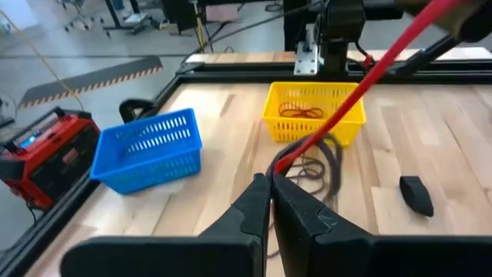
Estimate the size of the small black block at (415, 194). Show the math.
Actual size: about 5.1 cm
Edges: (406, 176), (426, 215)
Size in pixels = sqrt((426 - 406)^2 + (215 - 176)^2) = 44 px
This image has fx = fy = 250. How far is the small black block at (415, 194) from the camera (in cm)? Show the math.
Depth = focal length * actual size / size in pixels = 250 * 5.1 / 44 = 29.0 cm
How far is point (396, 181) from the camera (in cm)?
33.5
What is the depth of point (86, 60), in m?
3.28
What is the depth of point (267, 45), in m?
2.77
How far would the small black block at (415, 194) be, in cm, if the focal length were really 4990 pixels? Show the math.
Depth = focal length * actual size / size in pixels = 4990 * 5.1 / 44 = 578.4 cm
